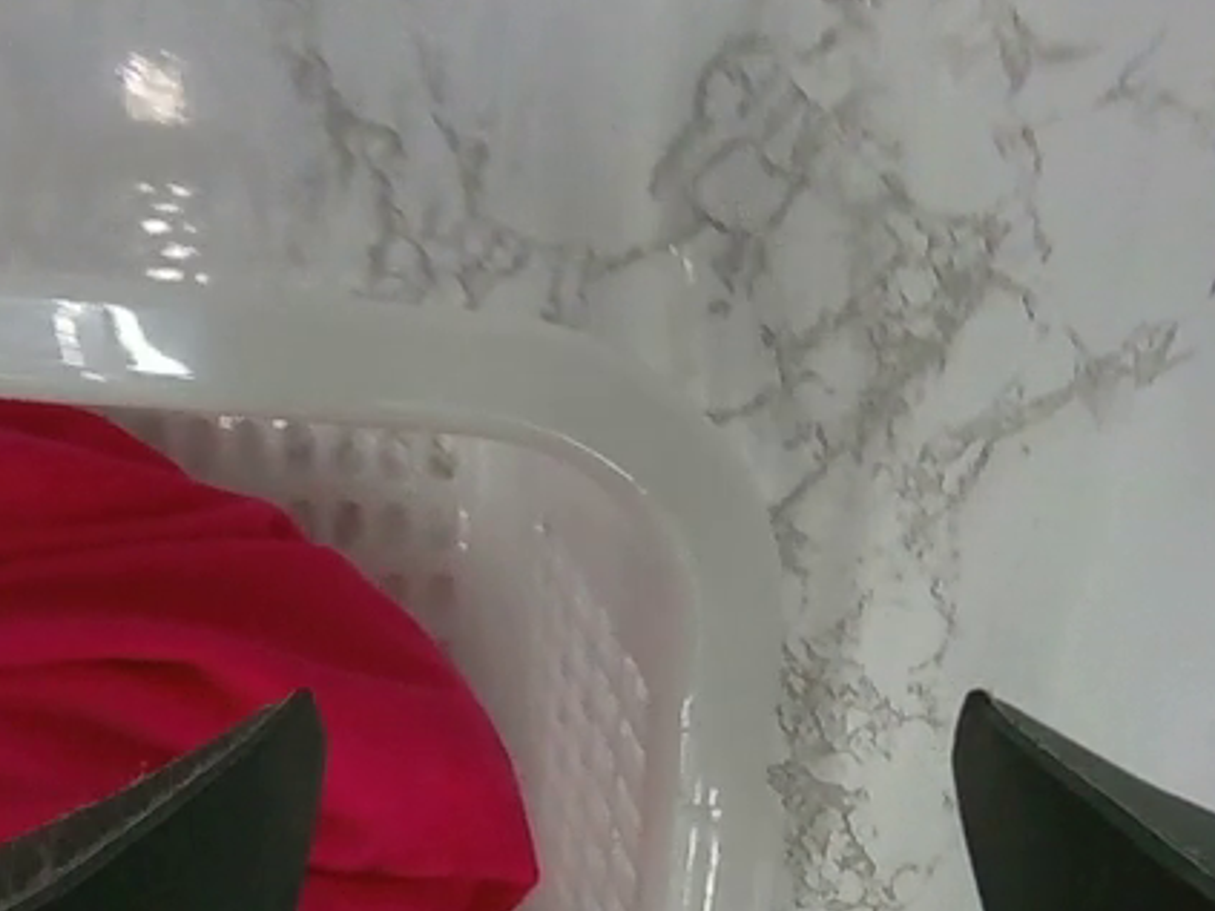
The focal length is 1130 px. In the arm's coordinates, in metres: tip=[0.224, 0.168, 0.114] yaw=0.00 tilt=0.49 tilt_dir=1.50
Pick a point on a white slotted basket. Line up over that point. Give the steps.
White slotted basket: at (512, 478)
Where the gripper would land: (634, 721)
Offset right in the picture ≈ -0.023 m
Offset up in the picture ≈ 0.004 m
Picture right, in the arm's axes = (cos(yaw), sin(yaw)) = (cos(0.00), sin(0.00)) = (1.000, 0.000)
Picture up, in the arm's axes = (-sin(yaw), cos(yaw)) = (0.000, 1.000)
Move = offset right * picture right + offset up * picture up = -0.023 * (1.000, 0.000) + 0.004 * (0.000, 1.000) = (-0.023, 0.004) m
Target = tip + move = (0.224, 0.168) + (-0.023, 0.004) = (0.201, 0.172) m
Length of the move = sqrt((-0.023)^2 + 0.004^2) = 0.023 m
Already lined up (within 0.02 m)? 0.023 >= 0.02, so no
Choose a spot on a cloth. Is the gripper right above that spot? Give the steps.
Cloth: at (1, 610)
Where the gripper would land: (634, 721)
Offset right in the picture ≈ -0.103 m
Offset up in the picture ≈ 0.000 m
Picture right, in the arm's axes = (cos(yaw), sin(yaw)) = (cos(0.00), sin(0.00)) = (1.000, 0.000)
Picture up, in the arm's axes = (-sin(yaw), cos(yaw)) = (0.000, 1.000)
Move = offset right * picture right + offset up * picture up = -0.103 * (1.000, 0.000) + 0.000 * (0.000, 1.000) = (-0.103, 0.000) m
Target = tip + move = (0.224, 0.168) + (-0.103, 0.000) = (0.121, 0.168) m
Length of the move = sqrt((-0.103)^2 + 0.000^2) = 0.103 m
Lined up (within 0.02 m)? 0.103 >= 0.02, so no
